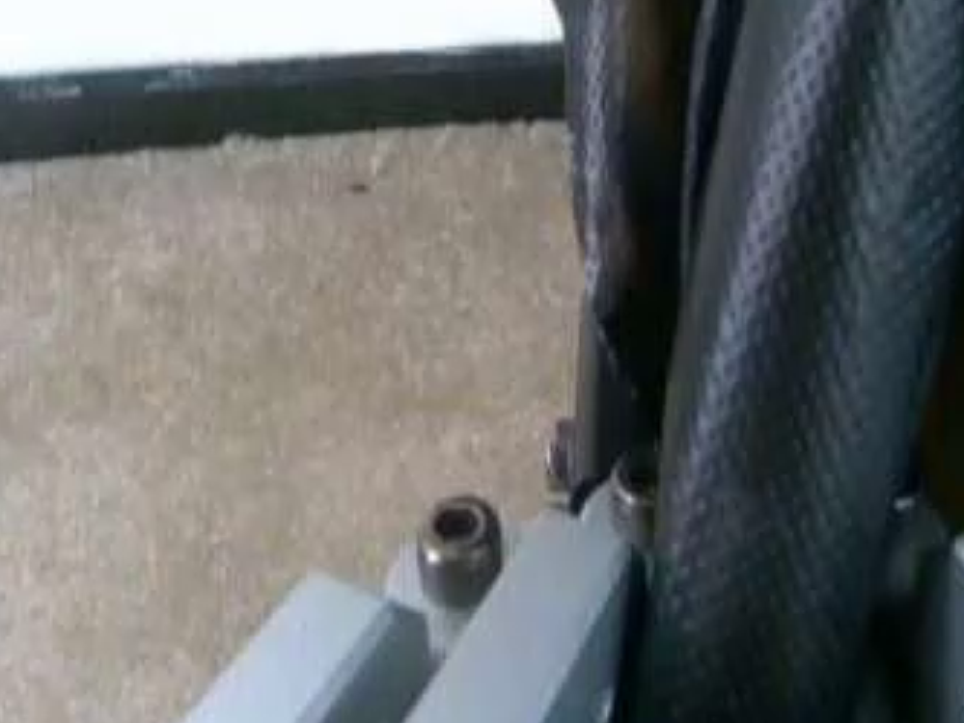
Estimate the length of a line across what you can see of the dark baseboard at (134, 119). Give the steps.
Actual size ≈ 4.2 cm
Opposite edges: (131, 73), (136, 148)
Size in the image = √((136 − 131)² + (148 − 73)²) = 75 px
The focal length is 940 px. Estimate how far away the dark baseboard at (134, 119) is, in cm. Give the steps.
Distance from the camera = focal length × actual size ÷ size in the image = 940 × 4.2 ÷ 75 = 52.6 cm
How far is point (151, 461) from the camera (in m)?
0.501
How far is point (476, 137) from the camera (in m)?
0.589
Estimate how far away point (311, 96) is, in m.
0.552
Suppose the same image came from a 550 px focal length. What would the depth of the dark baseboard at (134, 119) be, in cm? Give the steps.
Distance from the camera = focal length × actual size ÷ size in the image = 550 × 4.2 ÷ 75 = 30.8 cm
